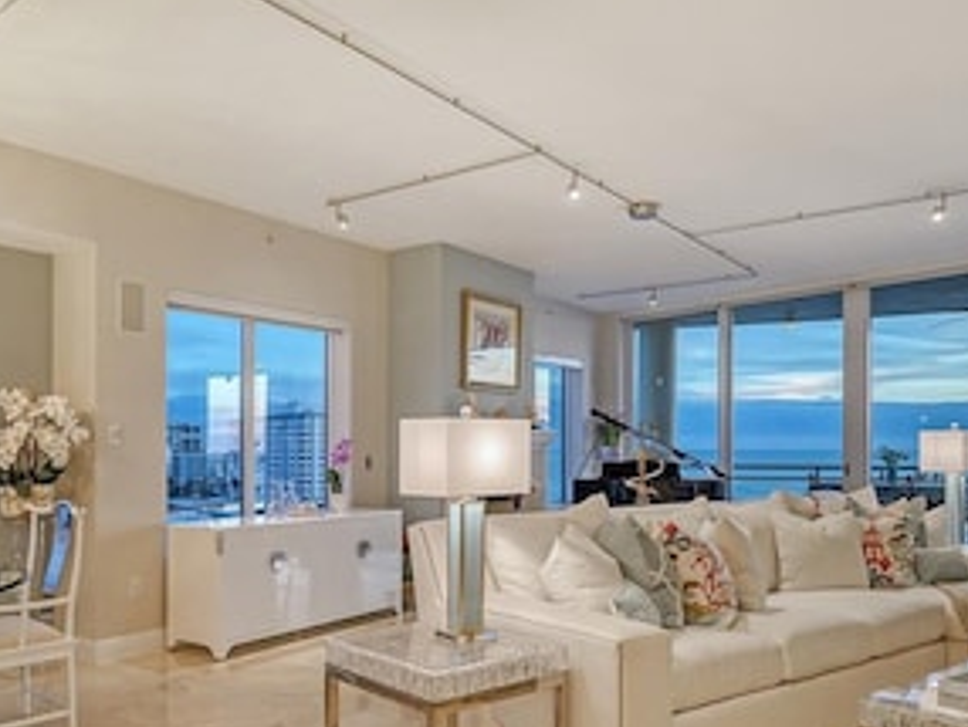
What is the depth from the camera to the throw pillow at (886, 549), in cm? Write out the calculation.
Edge pixels: (889, 512), (889, 588)
Real size across the view ≈ 37.8 cm
Size in the image = 588 - 512 = 76 px
Focal length ≈ 880 px
Depth = focal length × real size / size in the image = 880 × 37.8 / 76 = 437.7 cm
